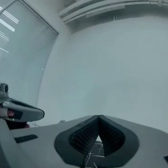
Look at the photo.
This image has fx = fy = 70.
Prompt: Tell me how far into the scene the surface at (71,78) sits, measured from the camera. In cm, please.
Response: 111.9 centimetres

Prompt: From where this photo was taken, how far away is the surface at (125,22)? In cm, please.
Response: 83.7 centimetres

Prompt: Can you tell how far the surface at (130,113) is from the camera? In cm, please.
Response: 57.0 centimetres

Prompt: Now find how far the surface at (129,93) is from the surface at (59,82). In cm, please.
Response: 111.1 centimetres

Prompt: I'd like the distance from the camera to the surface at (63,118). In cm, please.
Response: 100.9 centimetres

